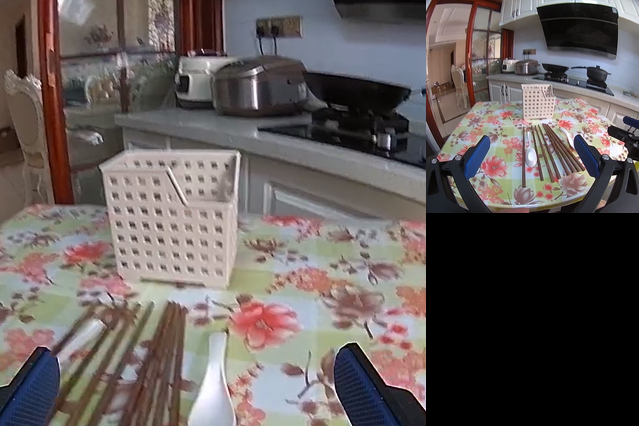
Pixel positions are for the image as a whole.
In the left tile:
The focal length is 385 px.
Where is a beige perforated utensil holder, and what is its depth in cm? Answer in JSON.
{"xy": [173, 219], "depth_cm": 42.9}
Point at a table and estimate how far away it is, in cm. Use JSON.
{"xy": [381, 312], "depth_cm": 40.1}
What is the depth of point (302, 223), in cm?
63.8
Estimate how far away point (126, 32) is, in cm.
154.6
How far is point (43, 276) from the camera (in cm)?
50.1
